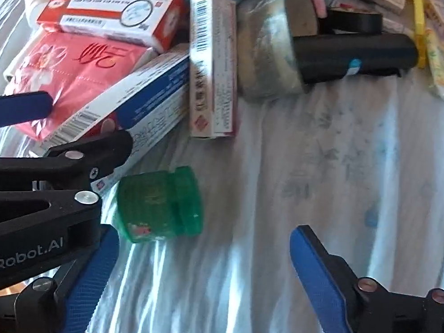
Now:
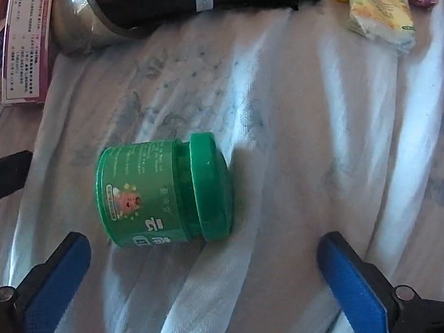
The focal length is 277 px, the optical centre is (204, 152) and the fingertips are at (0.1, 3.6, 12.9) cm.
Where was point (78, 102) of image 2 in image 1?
[270, 142]
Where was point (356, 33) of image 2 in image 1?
[434, 96]
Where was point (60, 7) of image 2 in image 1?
[254, 57]
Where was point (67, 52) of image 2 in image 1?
[249, 96]
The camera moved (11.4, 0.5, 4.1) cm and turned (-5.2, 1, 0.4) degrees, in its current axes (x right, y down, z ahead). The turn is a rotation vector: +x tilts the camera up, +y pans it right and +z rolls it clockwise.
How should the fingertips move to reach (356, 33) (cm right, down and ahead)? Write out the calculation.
In image 1: (434, 96)
Lens distortion: too large to triangulate
Estimated depth ≈ 14.5 cm
Right of the camera ≈ 9.6 cm
Down from the camera ≈ -7.6 cm
Offset = (right, down, depth) - fingertips = (9.6, -7.6, 14.5) - (0.1, 3.6, 12.9) = (9.5, -11.2, 1.6) cm
Between the fingers? no
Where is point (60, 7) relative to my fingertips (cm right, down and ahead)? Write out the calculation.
In image 1: (254, 57)
Lens distortion: too large to triangulate
Estimated depth ≈ 13.1 cm
Right of the camera ≈ -8.5 cm
Down from the camera ≈ -8.6 cm
Offset = (right, down, depth) - fingertips = (-8.5, -8.6, 13.1) - (0.1, 3.6, 12.9) = (-8.6, -12.2, 0.2) cm
Between the fingers? no
